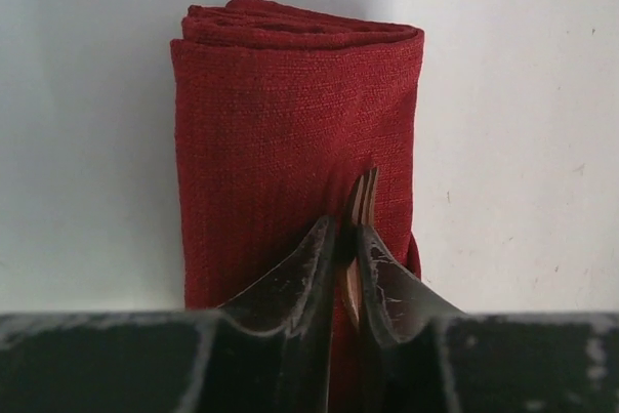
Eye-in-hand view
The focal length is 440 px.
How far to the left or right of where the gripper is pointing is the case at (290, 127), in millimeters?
14mm to the left.
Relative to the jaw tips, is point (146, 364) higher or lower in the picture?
Lower.
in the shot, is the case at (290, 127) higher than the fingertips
Yes.
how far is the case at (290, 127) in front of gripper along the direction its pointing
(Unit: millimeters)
Approximately 5mm.
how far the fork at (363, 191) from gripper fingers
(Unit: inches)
Approximately 0.6in.
